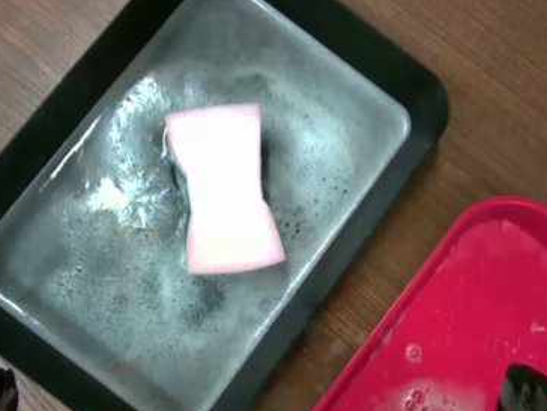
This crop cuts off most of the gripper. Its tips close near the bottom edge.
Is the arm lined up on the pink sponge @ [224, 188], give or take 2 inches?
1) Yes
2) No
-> 1)
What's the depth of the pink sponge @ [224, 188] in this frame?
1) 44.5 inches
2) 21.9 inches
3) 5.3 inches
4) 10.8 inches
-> 4)
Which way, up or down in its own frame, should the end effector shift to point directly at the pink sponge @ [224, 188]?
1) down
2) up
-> 1)
